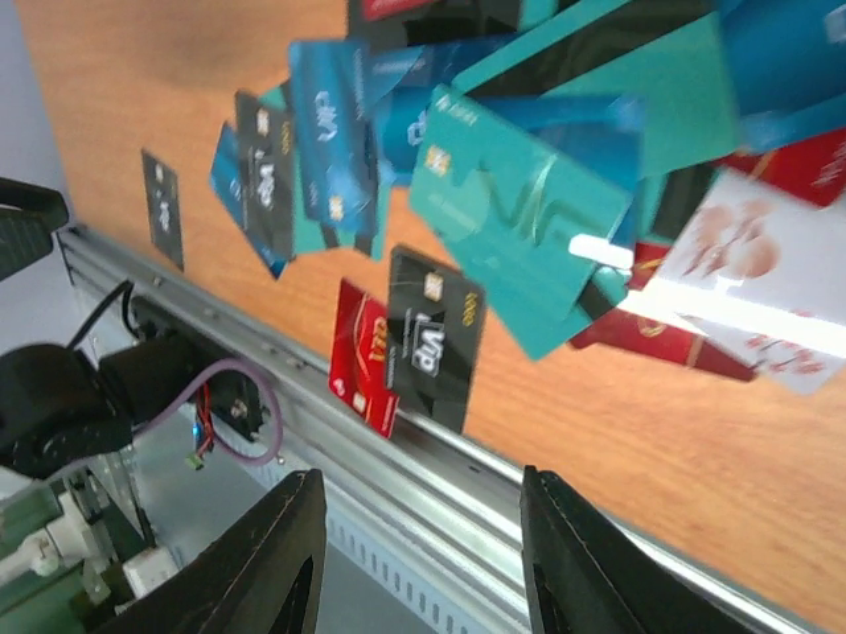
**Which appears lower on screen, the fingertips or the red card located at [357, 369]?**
In the camera image, the fingertips appear lower than the red card located at [357, 369].

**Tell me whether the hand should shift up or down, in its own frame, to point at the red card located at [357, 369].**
For pointing at the red card located at [357, 369], the required vertical shift in the tool frame is down.

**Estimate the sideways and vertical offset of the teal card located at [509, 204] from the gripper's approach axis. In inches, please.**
To line the gripper up with the teal card located at [509, 204] in its own frame, it should move 1.2 inches right and 1.0 inches up.

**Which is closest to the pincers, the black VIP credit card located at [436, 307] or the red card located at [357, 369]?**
In the comparison of the black VIP credit card located at [436, 307] and the red card located at [357, 369], the gripper's nearest is the black VIP credit card.

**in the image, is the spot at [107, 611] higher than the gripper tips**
No.

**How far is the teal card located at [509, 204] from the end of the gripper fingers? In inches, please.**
The distance separating the teal card located at [509, 204] from the fingertips is 4.9 inches.

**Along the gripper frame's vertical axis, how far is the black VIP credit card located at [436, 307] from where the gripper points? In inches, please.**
The TCP, moving up or down in the end effector's frame to center on the black VIP credit card located at [436, 307], needs to go 1.1 inches down.

